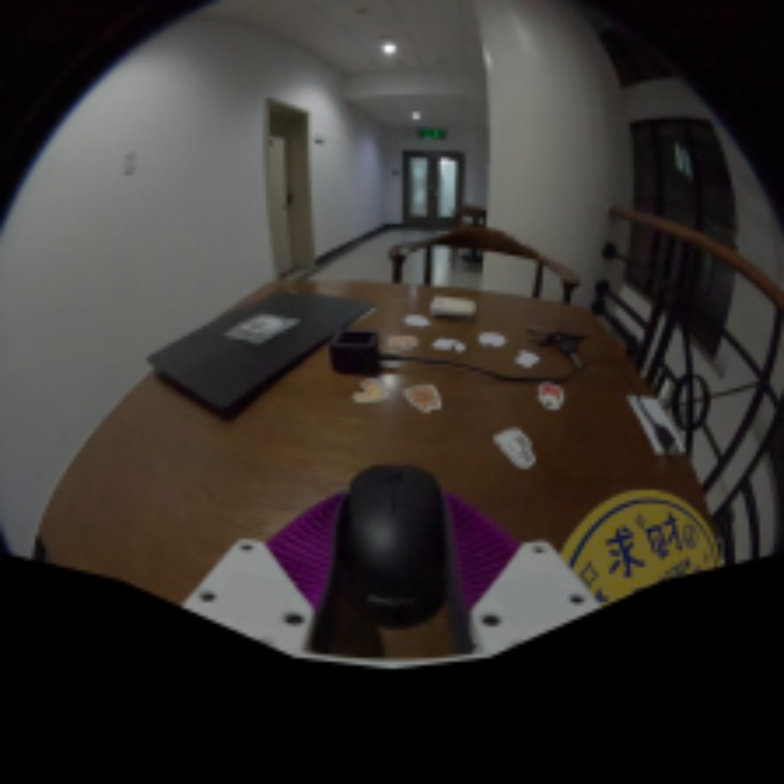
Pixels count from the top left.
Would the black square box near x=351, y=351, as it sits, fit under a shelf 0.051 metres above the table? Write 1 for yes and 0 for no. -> 1
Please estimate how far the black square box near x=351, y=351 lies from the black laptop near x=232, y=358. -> 0.157 metres
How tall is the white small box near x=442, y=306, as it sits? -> 0.018 metres
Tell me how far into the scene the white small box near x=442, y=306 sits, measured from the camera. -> 0.459 metres
